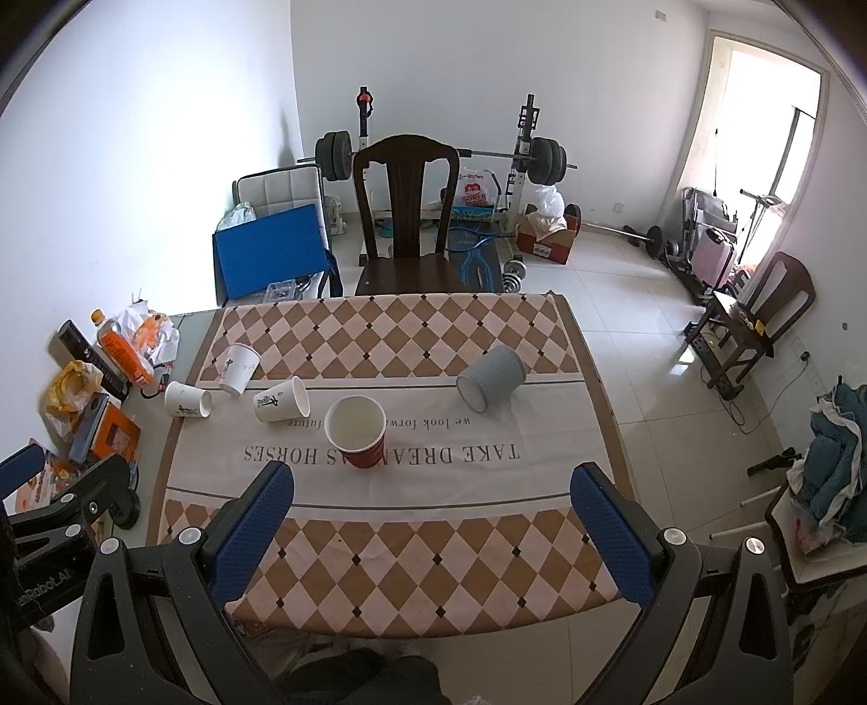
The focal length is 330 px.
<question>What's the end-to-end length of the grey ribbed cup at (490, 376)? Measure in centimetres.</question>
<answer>Somewhere around 12.5 cm.</answer>
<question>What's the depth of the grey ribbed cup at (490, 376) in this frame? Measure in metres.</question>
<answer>It's roughly 0.552 m from the lens.</answer>
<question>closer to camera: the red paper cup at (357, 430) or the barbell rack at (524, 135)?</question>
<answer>The red paper cup is closer.</answer>
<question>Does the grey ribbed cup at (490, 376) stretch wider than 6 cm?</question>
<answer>Yes</answer>
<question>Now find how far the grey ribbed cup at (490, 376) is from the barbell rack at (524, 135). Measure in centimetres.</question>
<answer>It comes to 188.9 cm.</answer>
